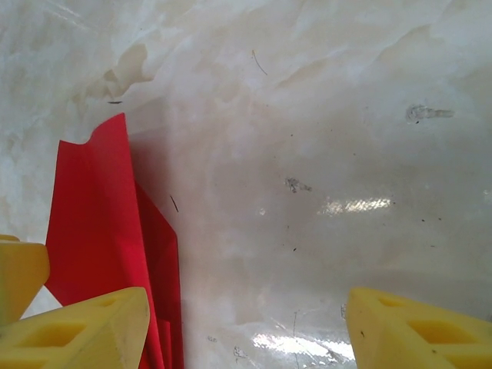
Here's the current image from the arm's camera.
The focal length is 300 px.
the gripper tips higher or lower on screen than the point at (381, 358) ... higher
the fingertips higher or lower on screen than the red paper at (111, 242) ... lower
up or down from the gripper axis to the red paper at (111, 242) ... down
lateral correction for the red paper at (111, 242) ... left
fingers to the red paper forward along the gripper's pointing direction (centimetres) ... 6.6
